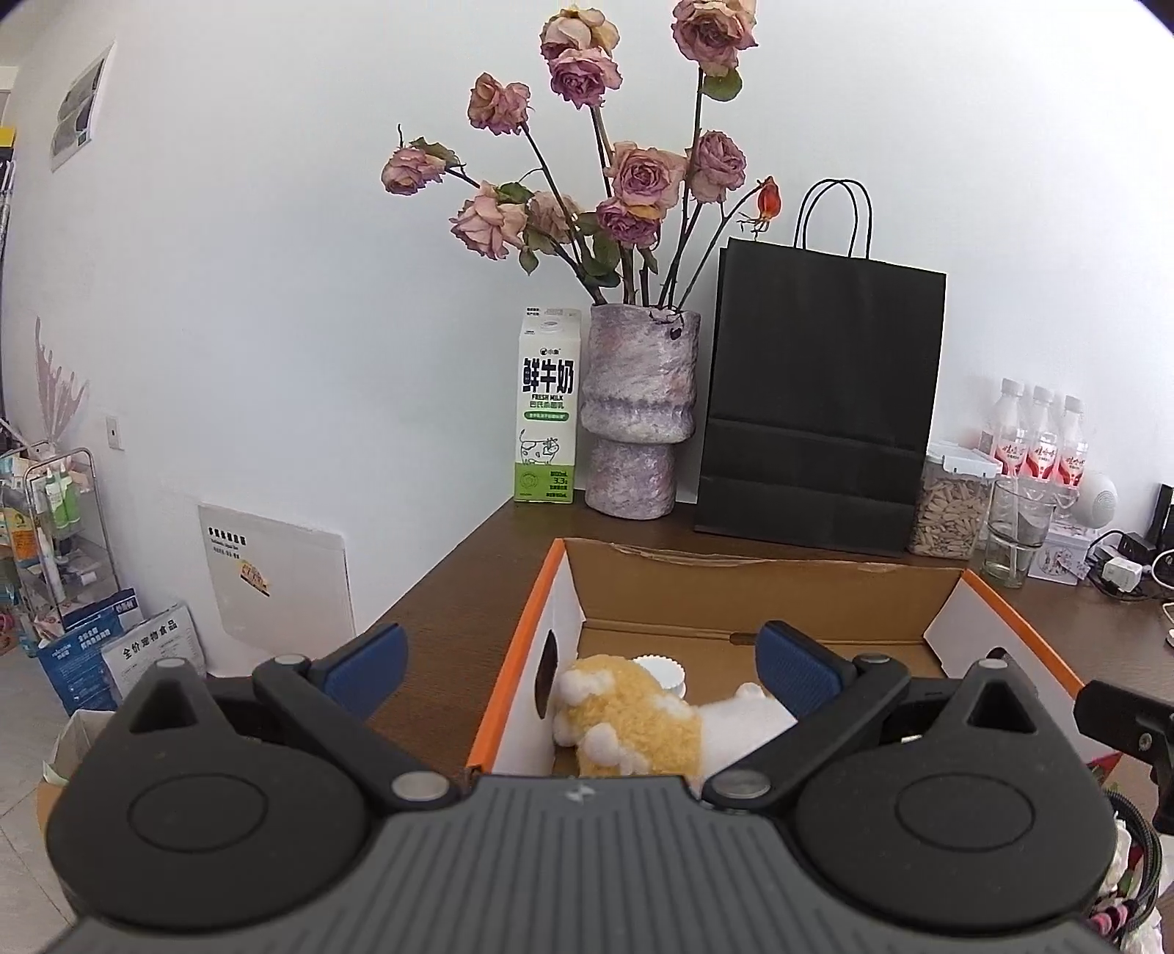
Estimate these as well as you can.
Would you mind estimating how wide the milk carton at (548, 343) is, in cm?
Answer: Around 7.1 centimetres, I'd say.
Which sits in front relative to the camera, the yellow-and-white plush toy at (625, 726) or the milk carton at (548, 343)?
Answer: Pretty sure it's the yellow-and-white plush toy.
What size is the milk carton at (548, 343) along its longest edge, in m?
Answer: That's around 0.232 metres.
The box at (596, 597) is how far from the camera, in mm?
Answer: Its depth is about 404 millimetres.
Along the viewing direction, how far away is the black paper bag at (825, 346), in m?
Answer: The depth is 0.539 metres.
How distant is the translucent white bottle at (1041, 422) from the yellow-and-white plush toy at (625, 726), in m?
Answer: approx 0.706 metres
